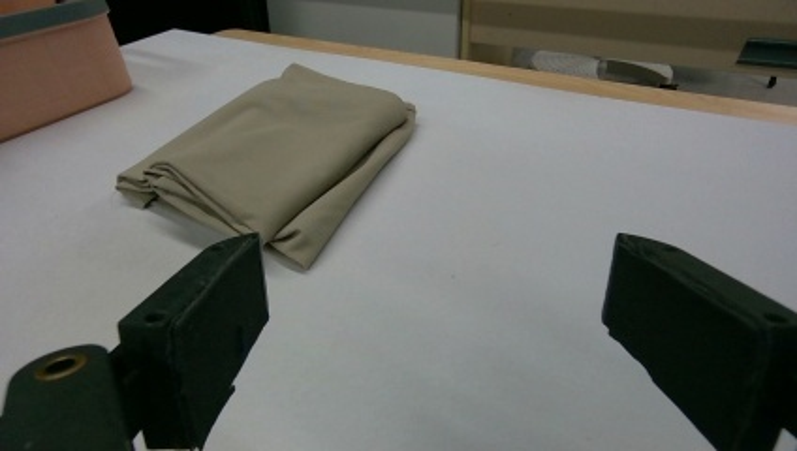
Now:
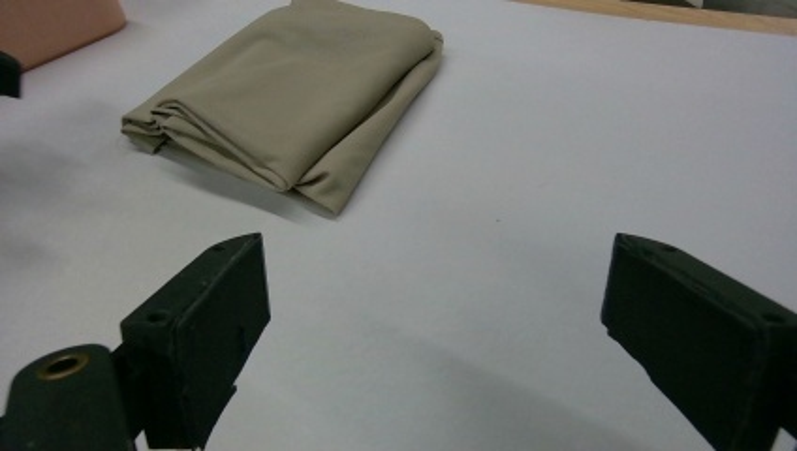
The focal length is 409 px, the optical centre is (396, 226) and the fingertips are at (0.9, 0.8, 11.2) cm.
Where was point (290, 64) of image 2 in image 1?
[274, 131]
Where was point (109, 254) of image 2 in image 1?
[93, 301]
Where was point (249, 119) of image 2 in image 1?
[231, 180]
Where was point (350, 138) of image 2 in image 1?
[323, 199]
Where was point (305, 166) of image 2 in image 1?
[280, 224]
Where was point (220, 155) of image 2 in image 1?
[204, 212]
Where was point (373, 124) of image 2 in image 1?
[345, 187]
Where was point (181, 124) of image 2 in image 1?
[170, 184]
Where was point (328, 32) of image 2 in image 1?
[311, 103]
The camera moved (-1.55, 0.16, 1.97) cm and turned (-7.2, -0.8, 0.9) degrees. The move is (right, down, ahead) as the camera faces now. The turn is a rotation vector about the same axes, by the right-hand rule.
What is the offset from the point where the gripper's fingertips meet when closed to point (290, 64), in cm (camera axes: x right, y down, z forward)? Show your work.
Match in image 1: (274, 131)
Lens distortion: small
With the camera's turn undone = (274, 131) rotated by (7.2, 0.8, -0.9) degrees = (274, 77)
Parallax in x = 274 − 290 = -16 px
Pixels from centre = 274 − 396 = -122 px
Depth = (focal length × move right − pixels from centre × move ahead) / parallax = (409 × (-1.55) − (-122) × 1.97) / (-16) = (-633.95 − (-240.34)) / (-16) = -393.61 / (-16) = 24.6 cm
Right of the camera = (x − centre x) × depth / focal length = (290 − 396) × 24.6 / 409 = -6.4 cm
Down from the camera = (y − centre y) × depth / focal length = (64 − 226) × 24.6 / 409 = -9.7 cm
Offset = (right, down, depth) − fingertips = (-6.4, -9.7, 24.6) − (0.9, 0.8, 11.2) = (-7.3, -10.5, 13.4) cm
Between the fingers? no
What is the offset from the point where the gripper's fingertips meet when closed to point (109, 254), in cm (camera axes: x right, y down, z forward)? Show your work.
Match in image 1: (93, 301)
Lens distortion: small
With the camera's turn undone = (93, 301) rotated by (7.2, 0.8, -0.9) degrees = (107, 253)
Parallax in x = 107 − 109 = -2 px, too small to triangulate
Depth ≈ 19.4 cm
Right of the camera = (x − centre x) × depth / focal length = (109 − 396) × 19.4 / 409 = -13.6 cm
Down from the camera = (y − centre y) × depth / focal length = (254 − 226) × 19.4 / 409 = 1.3 cm
Offset = (right, down, depth) − fingertips = (-13.6, 1.3, 19.4) − (0.9, 0.8, 11.2) = (-14.5, 0.5, 8.2) cm
Between the fingers? no
